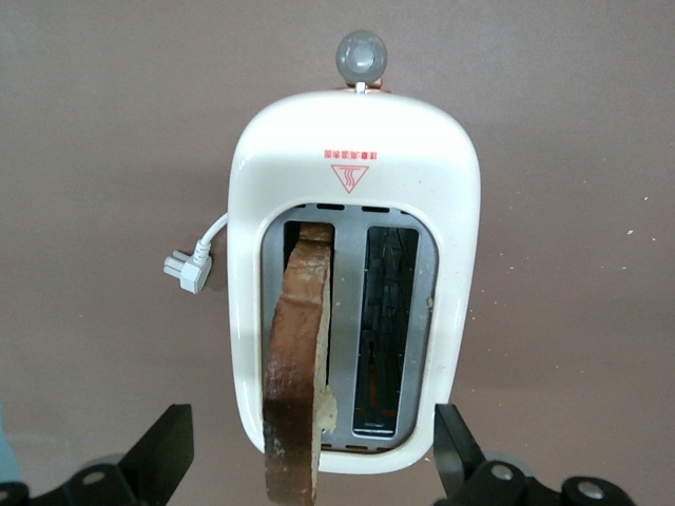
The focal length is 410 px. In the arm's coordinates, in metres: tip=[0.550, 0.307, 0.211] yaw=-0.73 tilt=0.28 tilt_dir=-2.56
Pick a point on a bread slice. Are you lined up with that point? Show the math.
Bread slice: pixel (296, 369)
Spot straight below the gripper: (315, 411)
Gap right in the picture ≈ -0.004 m
Gap up in the picture ≈ 0.027 m
Picture right, in the arm's axes = (cos(yaw), sin(yaw)) = (cos(-0.73), sin(-0.73)) = (0.745, -0.667)
Picture up, in the arm's axes = (-sin(yaw), cos(yaw)) = (0.667, 0.745)
Move = gap right · picture right + gap up · picture up = -0.004 · (0.745, -0.667) + 0.027 · (0.667, 0.745) = (0.015, 0.023) m
New position = tip + move = (0.550, 0.307) + (0.015, 0.023) = (0.565, 0.330) m
Length of the move = √(0.015² + 0.023²) = 0.027 m
Lined up (within 0.02 m)? 0.027 ≥ 0.02, so no
